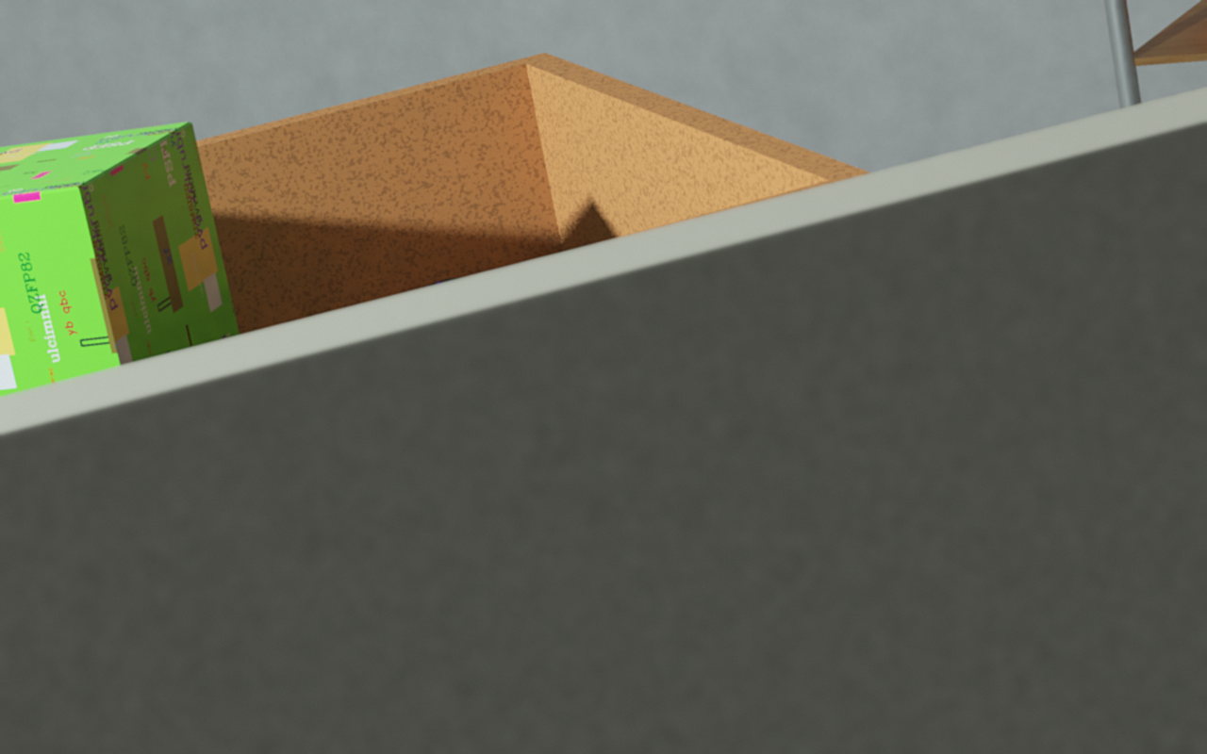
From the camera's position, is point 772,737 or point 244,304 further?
point 244,304

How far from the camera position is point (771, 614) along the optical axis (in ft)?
1.641

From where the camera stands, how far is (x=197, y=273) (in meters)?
1.085

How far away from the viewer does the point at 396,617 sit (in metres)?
0.484

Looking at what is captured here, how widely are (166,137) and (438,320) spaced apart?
2.012 feet

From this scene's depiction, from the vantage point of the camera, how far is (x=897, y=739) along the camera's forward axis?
511 mm

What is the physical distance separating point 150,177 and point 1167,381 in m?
0.597

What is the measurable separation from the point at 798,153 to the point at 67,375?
0.758 ft

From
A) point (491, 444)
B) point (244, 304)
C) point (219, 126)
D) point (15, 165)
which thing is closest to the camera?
point (491, 444)

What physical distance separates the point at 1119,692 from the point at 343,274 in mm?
728

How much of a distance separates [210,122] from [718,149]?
2.924m

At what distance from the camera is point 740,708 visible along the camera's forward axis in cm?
50.2

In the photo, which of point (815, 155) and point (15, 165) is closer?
point (815, 155)

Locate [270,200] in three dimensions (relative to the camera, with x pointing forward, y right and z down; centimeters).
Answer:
(120.7, -11.8, -6.3)

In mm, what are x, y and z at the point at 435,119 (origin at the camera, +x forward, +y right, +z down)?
(1221, -60, -92)

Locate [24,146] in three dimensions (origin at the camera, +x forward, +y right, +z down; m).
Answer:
(1.106, -0.188, -0.075)

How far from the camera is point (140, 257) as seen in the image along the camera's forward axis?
104.8 centimetres

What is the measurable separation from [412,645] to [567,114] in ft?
2.375

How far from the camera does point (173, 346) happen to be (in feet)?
3.489

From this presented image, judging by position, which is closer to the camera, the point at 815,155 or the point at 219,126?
the point at 815,155

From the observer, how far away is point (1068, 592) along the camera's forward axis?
513 millimetres

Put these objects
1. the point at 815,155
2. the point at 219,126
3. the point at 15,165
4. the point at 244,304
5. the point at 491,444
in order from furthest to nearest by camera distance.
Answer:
the point at 219,126 > the point at 244,304 > the point at 15,165 > the point at 815,155 > the point at 491,444

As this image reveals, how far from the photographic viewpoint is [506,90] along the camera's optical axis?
122.8 centimetres
